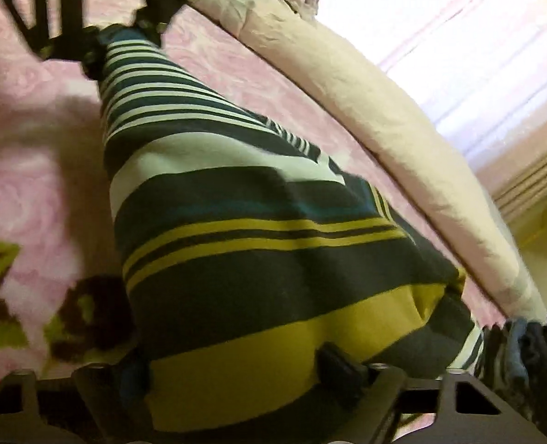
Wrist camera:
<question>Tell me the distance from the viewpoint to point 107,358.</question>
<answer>That's 14.8 centimeters.</answer>
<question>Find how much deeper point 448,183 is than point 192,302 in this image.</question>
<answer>It's 54.8 centimeters deeper.</answer>
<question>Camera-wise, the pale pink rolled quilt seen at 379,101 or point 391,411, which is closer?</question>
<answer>Point 391,411 is the nearer one.</answer>
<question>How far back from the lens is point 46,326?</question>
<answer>It's 13.4 centimeters away.</answer>
